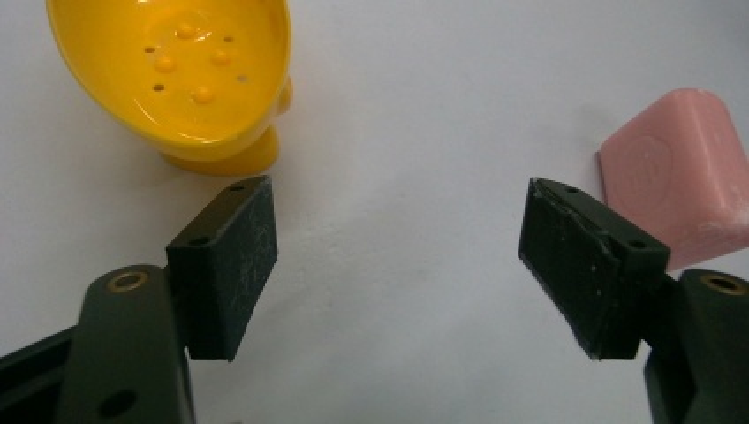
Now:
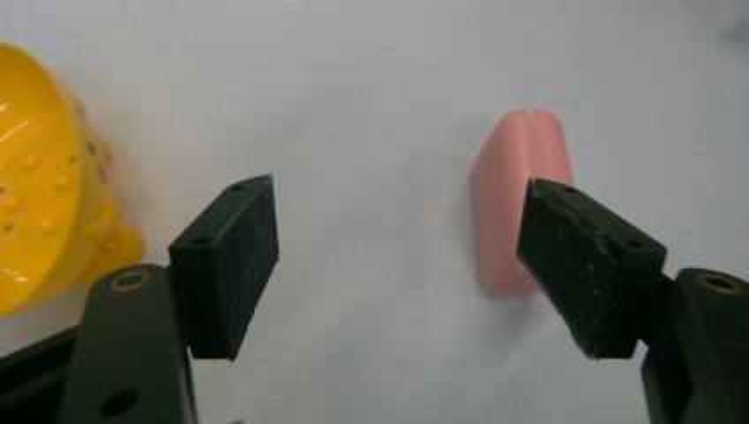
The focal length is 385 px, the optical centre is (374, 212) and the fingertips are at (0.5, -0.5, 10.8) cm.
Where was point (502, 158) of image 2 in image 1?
[671, 129]
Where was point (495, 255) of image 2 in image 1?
[652, 221]
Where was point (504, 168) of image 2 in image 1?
[675, 139]
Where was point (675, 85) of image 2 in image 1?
out of view
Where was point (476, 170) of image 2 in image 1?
[608, 149]
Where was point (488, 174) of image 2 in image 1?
[643, 146]
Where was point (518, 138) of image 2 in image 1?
[690, 113]
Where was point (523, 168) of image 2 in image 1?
[700, 142]
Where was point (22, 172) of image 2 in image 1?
[176, 37]
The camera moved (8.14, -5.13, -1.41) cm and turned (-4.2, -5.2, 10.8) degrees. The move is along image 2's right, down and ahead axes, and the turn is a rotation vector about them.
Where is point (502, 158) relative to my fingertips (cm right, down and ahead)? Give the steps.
Match in image 1: (671, 129)
Lens distortion: small
Without the rotation = (671, 129) rotated by (4.2, 5.2, -10.8) degrees = (713, 27)
Shift in x = 713 - 502 = 211 px
Pixels from centre = 713 - 374 = 339 px
Depth = (focal length · move right - pixels from centre · move ahead) / shift = (385 · 8.14 - 339 · (-1.41)) / 211 = (3133.9 - (-477.99)) / 211 = 3611.89 / 211 = 17.1 cm
Right of the camera = (x - centre x) · depth / focal length = (502 - 374) · 17.1 / 385 = 5.7 cm
Down from the camera = (y - centre y) · depth / focal length = (158 - 212) · 17.1 / 385 = -2.4 cm
Offset = (right, down, depth) - fingertips = (5.7, -2.4, 17.1) - (0.5, -0.5, 10.8) = (5.2, -1.9, 6.3) cm
If I closed now, would that point be between the fingertips? no
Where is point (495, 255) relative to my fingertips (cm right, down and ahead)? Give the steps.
Match in image 1: (652, 221)
Lens distortion: small
Without the rotation = (652, 221) rotated by (4.2, 5.2, -10.8) degrees = (705, 133)
Shift in x = 705 - 495 = 210 px
Pixels from centre = 705 - 374 = 331 px
Depth = (focal length · move right - pixels from centre · move ahead) / shift = (385 · 8.14 - 331 · (-1.41)) / 210 = (3133.9 - (-466.71)) / 210 = 3600.61 / 210 = 17.1 cm
Right of the camera = (x - centre x) · depth / focal length = (495 - 374) · 17.1 / 385 = 5.4 cm
Down from the camera = (y - centre y) · depth / focal length = (255 - 212) · 17.1 / 385 = 1.9 cm
Offset = (right, down, depth) - fingertips = (5.4, 1.9, 17.1) - (0.5, -0.5, 10.8) = (4.9, 2.4, 6.3) cm
If I closed now, would that point be between the fingertips? no
